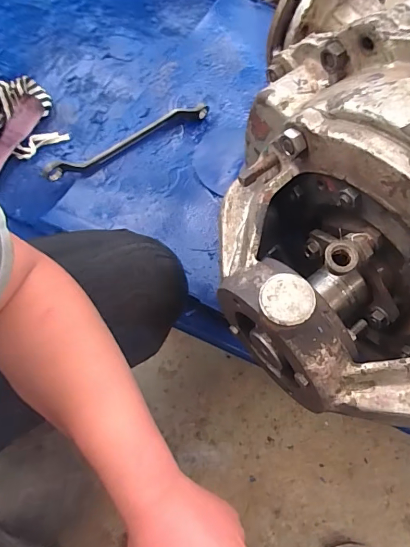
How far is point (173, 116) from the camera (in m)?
0.748
